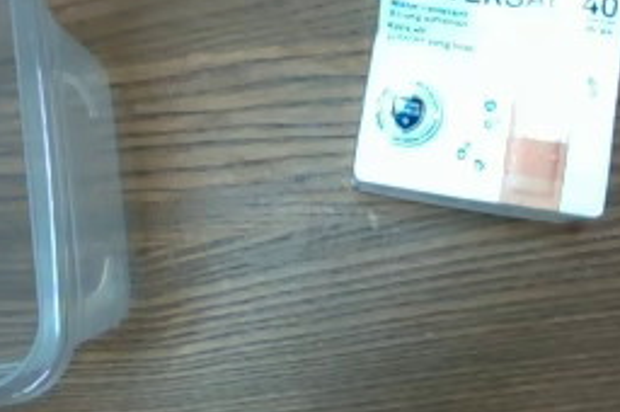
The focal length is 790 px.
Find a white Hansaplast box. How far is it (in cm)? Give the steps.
Position in the image: (495, 66)
Edges: (379, 32), (617, 60)
Apparent size = √((617 − 379)² + (60 − 32)²) = 240 px
Real size ≈ 7.6 cm
Depth = focal length × real size / apparent size = 790 × 7.6 / 240 = 25.0 cm
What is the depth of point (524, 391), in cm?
27.6
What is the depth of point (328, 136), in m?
0.30
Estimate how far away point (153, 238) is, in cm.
30.4
